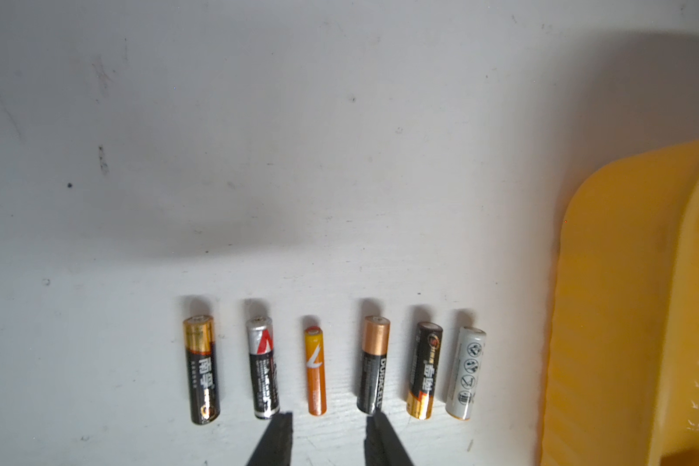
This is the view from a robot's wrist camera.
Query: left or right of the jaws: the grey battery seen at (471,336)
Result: right
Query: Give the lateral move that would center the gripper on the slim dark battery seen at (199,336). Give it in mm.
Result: 63 millimetres left
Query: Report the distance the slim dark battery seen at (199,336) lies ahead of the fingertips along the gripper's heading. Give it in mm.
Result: about 48 millimetres
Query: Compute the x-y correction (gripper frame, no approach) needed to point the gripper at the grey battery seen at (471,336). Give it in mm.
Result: 78 millimetres right, then 23 millimetres down
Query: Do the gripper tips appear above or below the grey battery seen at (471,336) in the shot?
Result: below
